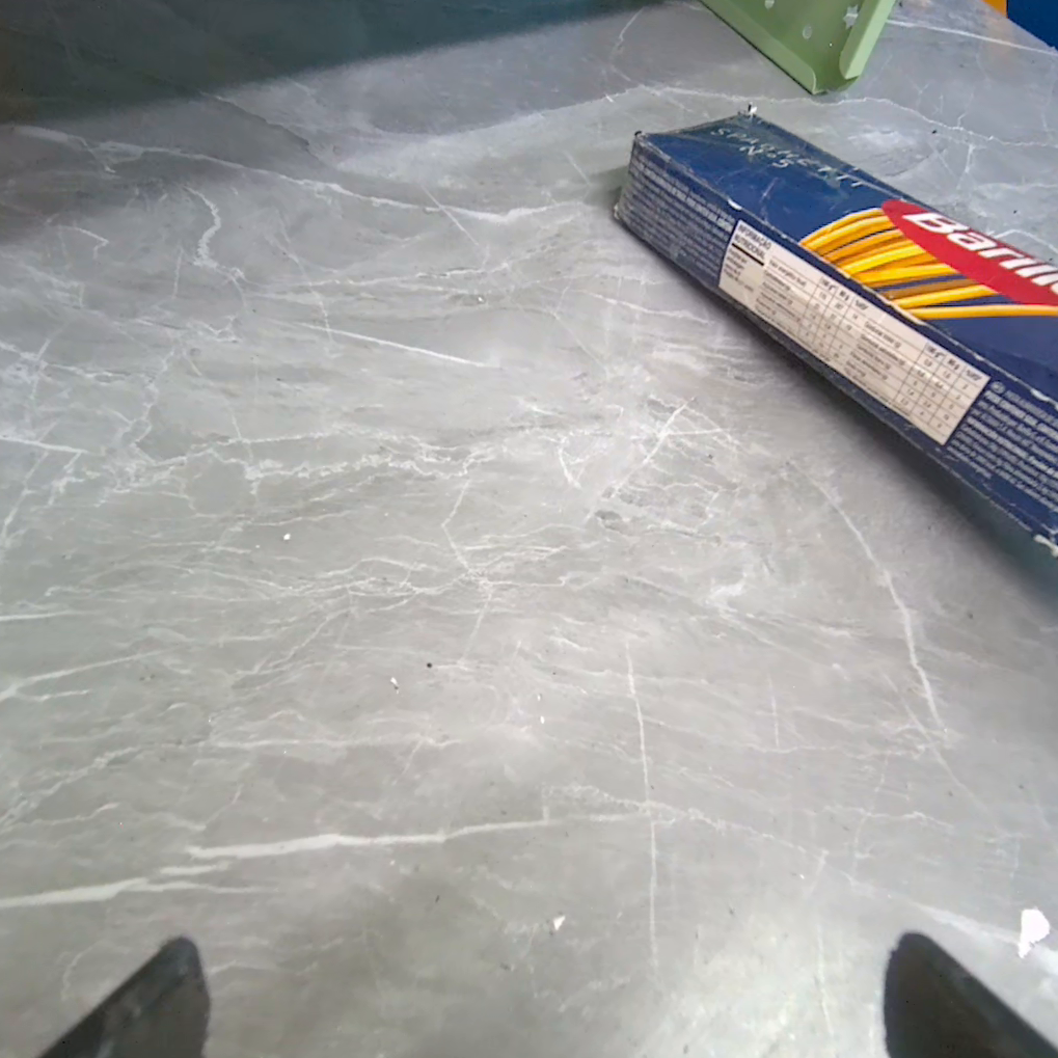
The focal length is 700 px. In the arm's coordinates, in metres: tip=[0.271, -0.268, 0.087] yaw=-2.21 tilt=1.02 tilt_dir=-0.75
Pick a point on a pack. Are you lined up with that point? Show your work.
Pack: at (925, 325)
Spot straight below the gripper: (486, 1004)
Error right in the picture ≈ 0.126 m
Error up in the picture ≈ 0.171 m
Picture right, in the arm's axes = (cos(yaw), sin(yaw)) = (cos(-2.21), sin(-2.21)) = (-0.597, -0.803)
Picture up, in the arm's axes = (-sin(yaw), cos(yaw)) = (0.803, -0.597)
Move = error right × picture right + error up × picture up = 0.126 × (-0.597, -0.803) + 0.171 × (0.803, -0.597) = (0.062, -0.203) m
New position = tip + move = (0.271, -0.268) + (0.062, -0.203) = (0.333, -0.471) m
Distance to move = √(0.062² + (-0.203)²) = 0.212 m
Lined up (within 0.02 m)? 0.212 ≥ 0.02, so no
